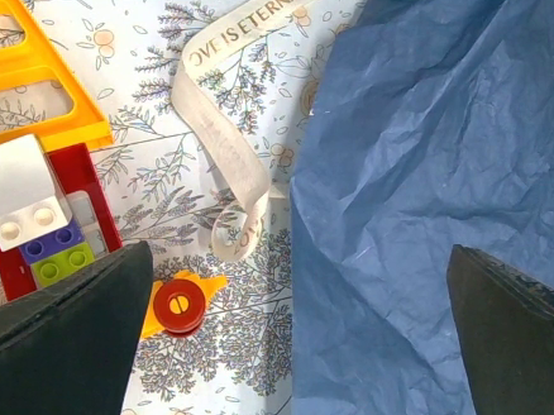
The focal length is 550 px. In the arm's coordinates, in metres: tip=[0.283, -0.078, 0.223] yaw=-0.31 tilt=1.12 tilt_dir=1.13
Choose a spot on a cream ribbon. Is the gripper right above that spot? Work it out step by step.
Cream ribbon: pixel (262, 15)
Spot straight below the gripper: (219, 294)
Error right in the picture ≈ 0.021 m
Error up in the picture ≈ 0.196 m
Picture right, in the arm's axes = (cos(yaw), sin(yaw)) = (cos(-0.31), sin(-0.31)) = (0.952, -0.305)
Picture up, in the arm's axes = (-sin(yaw), cos(yaw)) = (0.305, 0.952)
Move = error right · picture right + error up · picture up = 0.021 · (0.952, -0.305) + 0.196 · (0.305, 0.952) = (0.080, 0.180) m
Goal = tip + move = (0.283, -0.078) + (0.080, 0.180) = (0.363, 0.102) m
Length of the move = √(0.080² + 0.180²) = 0.197 m
Lined up (within 0.02 m)? 0.197 ≥ 0.02, so no
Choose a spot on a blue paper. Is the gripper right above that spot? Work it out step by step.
Blue paper: pixel (519, 66)
Spot straight below the gripper: (219, 294)
Error right in the picture ≈ 0.215 m
Error up in the picture ≈ 0.171 m
Picture right, in the arm's axes = (cos(yaw), sin(yaw)) = (cos(-0.31), sin(-0.31)) = (0.952, -0.305)
Picture up, in the arm's axes = (-sin(yaw), cos(yaw)) = (0.305, 0.952)
Move = error right · picture right + error up · picture up = 0.215 · (0.952, -0.305) + 0.171 · (0.305, 0.952) = (0.257, 0.097) m
Goal = tip + move = (0.283, -0.078) + (0.257, 0.097) = (0.540, 0.019) m
Length of the move = √(0.257² + 0.097²) = 0.275 m
Lined up (within 0.02 m)? 0.275 ≥ 0.02, so no
